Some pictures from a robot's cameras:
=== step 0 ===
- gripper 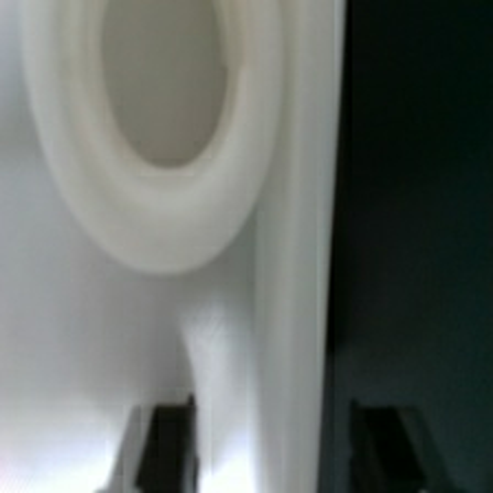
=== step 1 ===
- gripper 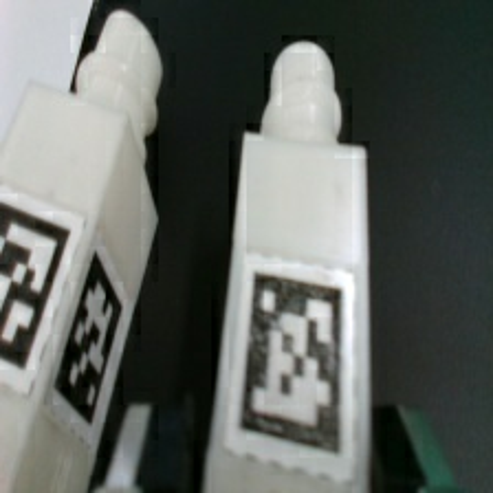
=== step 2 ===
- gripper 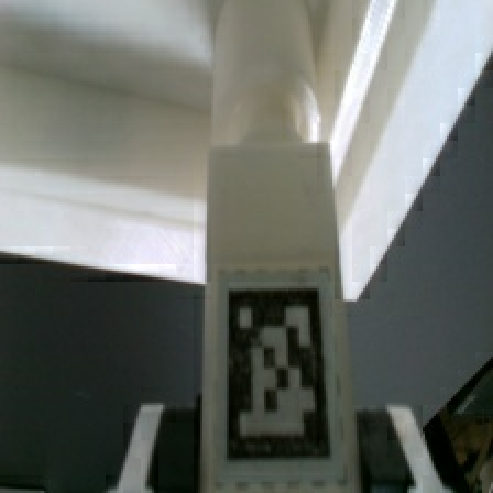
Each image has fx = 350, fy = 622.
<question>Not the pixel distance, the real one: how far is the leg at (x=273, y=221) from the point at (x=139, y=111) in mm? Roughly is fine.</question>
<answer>64</answer>
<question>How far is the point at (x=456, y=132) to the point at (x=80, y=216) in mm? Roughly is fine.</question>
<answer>148</answer>
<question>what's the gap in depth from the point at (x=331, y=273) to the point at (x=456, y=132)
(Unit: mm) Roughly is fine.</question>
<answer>73</answer>
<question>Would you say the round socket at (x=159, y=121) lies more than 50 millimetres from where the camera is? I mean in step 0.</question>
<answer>yes</answer>
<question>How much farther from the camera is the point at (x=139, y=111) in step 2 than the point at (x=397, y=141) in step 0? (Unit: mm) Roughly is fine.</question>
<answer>25</answer>
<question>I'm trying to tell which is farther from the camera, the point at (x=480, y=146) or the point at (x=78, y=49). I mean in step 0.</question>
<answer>point at (x=480, y=146)</answer>
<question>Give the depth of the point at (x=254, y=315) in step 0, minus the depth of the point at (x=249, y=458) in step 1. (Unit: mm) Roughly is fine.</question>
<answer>24</answer>
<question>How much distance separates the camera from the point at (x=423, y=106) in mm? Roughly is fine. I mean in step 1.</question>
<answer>131</answer>
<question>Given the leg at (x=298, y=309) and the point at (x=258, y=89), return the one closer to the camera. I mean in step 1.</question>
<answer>leg at (x=298, y=309)</answer>
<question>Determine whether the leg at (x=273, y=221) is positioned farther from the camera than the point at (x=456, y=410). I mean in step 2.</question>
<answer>no</answer>
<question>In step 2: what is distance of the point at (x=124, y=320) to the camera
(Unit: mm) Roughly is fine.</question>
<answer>206</answer>
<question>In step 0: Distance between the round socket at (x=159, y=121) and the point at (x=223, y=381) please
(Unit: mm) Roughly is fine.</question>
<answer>41</answer>
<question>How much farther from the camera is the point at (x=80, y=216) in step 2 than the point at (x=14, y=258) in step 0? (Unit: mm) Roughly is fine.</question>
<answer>38</answer>
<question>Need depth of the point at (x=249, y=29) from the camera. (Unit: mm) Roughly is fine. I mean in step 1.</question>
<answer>145</answer>
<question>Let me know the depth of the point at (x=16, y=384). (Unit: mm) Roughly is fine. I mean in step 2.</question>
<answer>239</answer>
